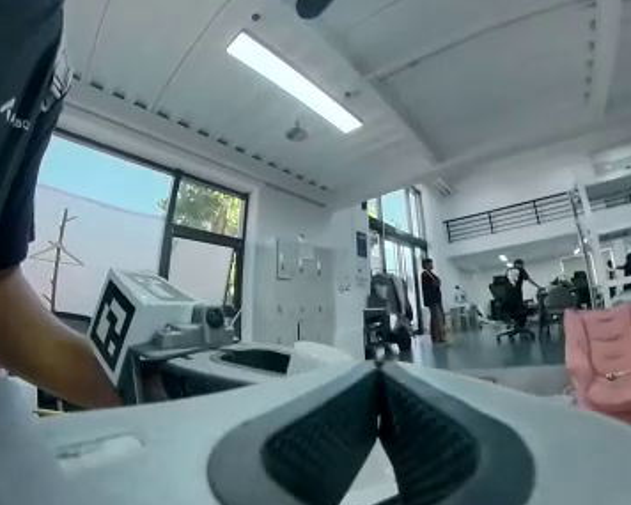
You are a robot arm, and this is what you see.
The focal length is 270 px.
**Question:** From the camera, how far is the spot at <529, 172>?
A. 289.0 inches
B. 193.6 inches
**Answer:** B.

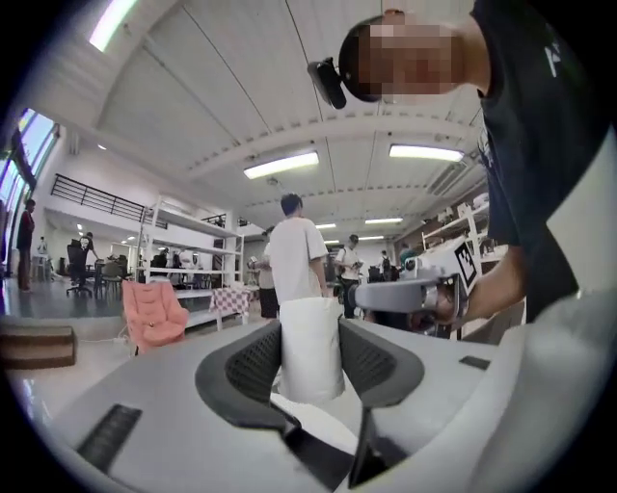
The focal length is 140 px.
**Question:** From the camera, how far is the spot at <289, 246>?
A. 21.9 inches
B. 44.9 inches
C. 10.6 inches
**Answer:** B.

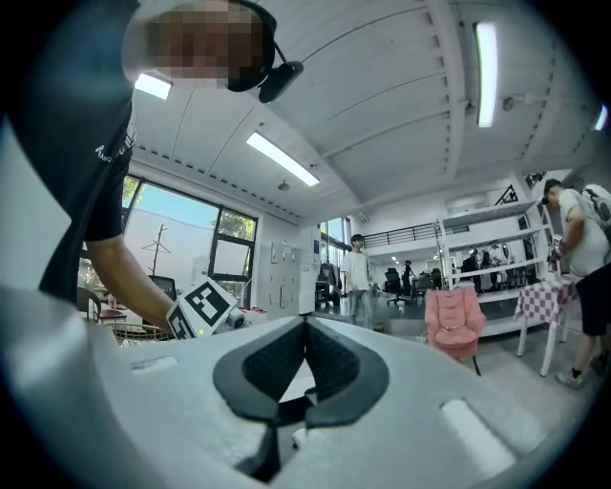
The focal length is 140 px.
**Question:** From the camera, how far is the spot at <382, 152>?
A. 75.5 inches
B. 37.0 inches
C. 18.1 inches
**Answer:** A.

